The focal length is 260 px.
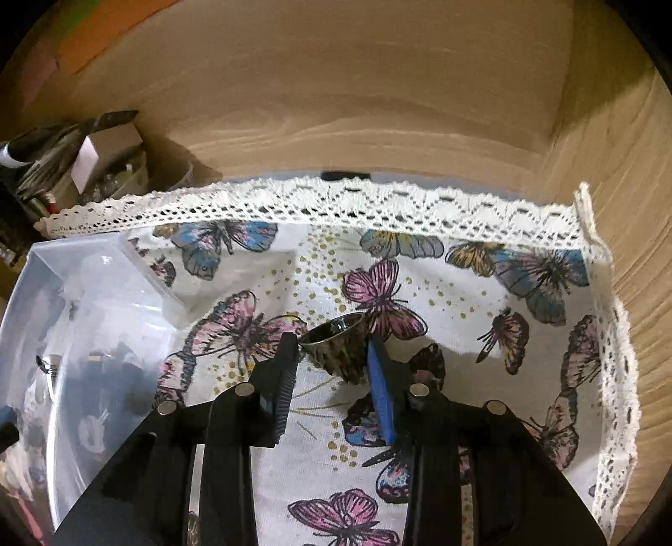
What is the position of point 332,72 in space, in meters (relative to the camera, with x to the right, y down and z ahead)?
(0.002, -0.167, 0.161)

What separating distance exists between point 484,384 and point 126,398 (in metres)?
0.217

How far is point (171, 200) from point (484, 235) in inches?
9.56

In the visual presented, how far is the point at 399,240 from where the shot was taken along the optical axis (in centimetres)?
16.5

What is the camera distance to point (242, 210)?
182 mm

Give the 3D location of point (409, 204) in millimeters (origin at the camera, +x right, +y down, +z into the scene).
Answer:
(54, -50, 164)

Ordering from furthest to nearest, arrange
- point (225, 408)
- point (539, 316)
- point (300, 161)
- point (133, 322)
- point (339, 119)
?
point (300, 161) → point (339, 119) → point (133, 322) → point (539, 316) → point (225, 408)

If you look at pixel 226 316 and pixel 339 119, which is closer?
pixel 226 316

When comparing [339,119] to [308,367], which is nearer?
[308,367]

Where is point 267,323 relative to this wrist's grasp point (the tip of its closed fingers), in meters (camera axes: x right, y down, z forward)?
(-0.036, -0.011, 0.014)

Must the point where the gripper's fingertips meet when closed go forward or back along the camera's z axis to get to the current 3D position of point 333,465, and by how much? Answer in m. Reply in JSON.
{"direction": "back", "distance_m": 0.028}

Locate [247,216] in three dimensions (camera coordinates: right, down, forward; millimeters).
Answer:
(-61, -47, 182)

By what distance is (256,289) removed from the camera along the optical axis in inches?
6.17

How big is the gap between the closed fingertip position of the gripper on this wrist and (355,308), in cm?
2.8

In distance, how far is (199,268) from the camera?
169 millimetres

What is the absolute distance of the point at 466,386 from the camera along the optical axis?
11.3cm

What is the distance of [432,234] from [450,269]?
27 mm

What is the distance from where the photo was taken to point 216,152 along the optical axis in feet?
0.770

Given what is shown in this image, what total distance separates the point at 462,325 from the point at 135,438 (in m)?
0.155

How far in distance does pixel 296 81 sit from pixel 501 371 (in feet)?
0.836

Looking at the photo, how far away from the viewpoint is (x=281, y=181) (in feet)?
0.563

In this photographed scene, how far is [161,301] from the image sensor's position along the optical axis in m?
0.131

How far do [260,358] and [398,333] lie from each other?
7.6 cm

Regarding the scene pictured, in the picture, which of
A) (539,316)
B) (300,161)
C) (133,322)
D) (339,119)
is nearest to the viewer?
(539,316)

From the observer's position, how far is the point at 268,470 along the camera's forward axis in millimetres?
100

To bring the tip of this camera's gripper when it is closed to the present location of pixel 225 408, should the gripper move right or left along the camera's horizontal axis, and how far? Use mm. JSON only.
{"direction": "left", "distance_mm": 32}

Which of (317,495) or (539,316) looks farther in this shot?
(539,316)
